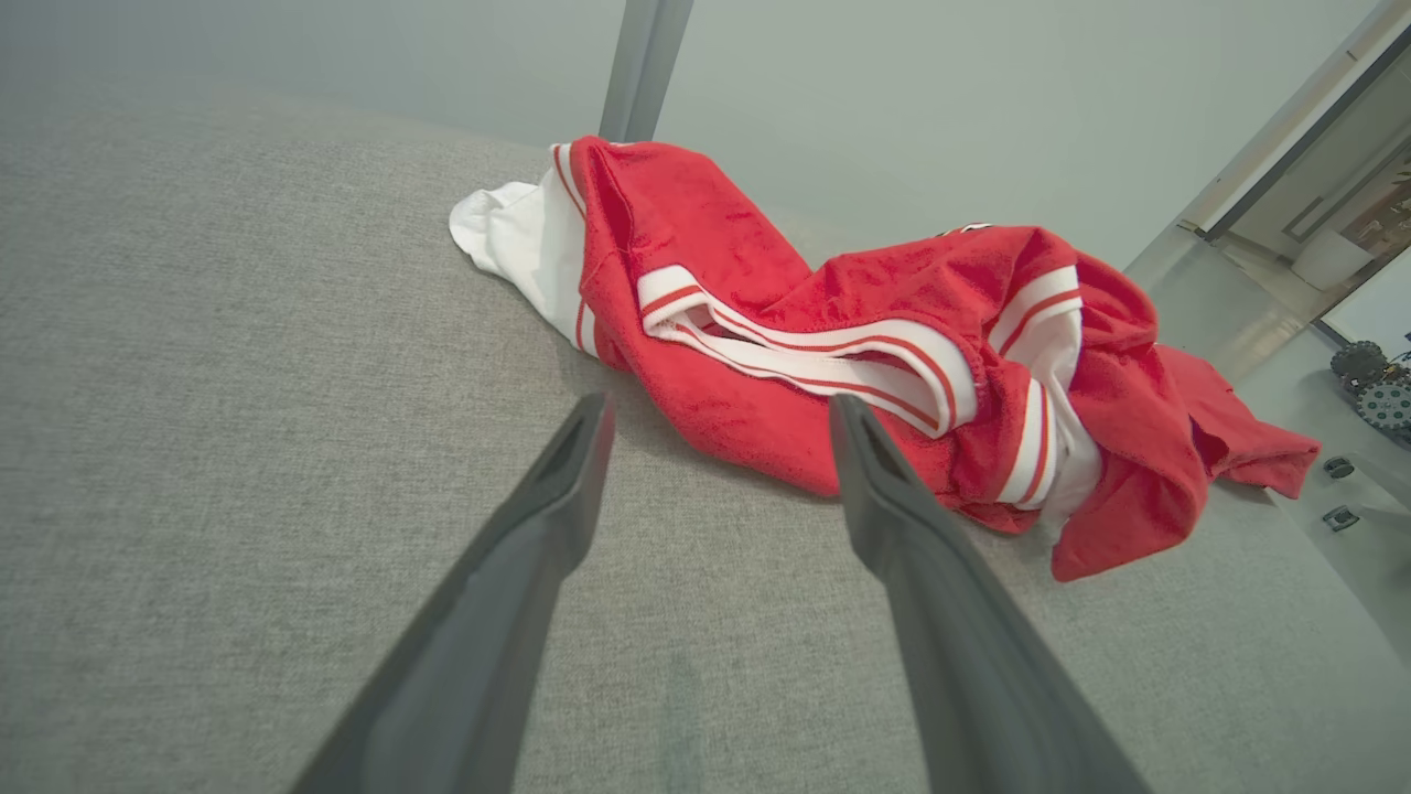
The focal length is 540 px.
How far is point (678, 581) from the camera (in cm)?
17.6
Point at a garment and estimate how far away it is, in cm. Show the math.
Pixel: (972, 326)
Edges: (469, 197), (1206, 460)
Apparent span = √((1206 - 469)² + (460 - 197)²) = 783 px
True span ≈ 32.1 cm
Depth = focal length · true span / apparent span = 540 · 32.1 / 783 = 22.1 cm
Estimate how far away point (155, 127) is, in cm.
23.2
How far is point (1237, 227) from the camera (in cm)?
312.5
